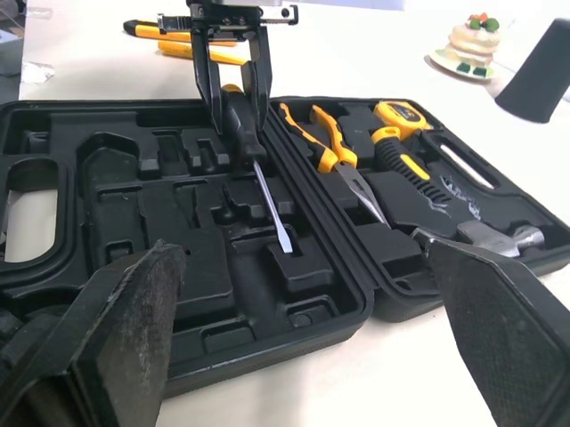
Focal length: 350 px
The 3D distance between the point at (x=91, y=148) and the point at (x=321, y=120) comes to 19.4 cm.
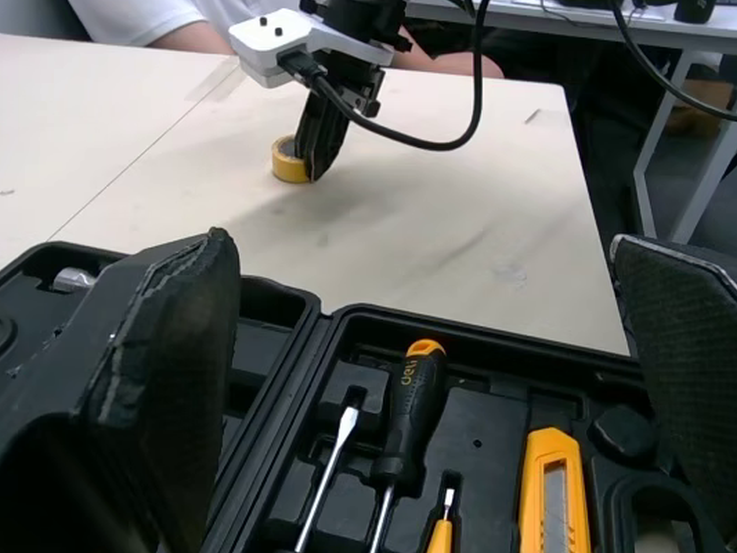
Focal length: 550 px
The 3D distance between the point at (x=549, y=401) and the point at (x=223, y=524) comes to 16.4 cm.
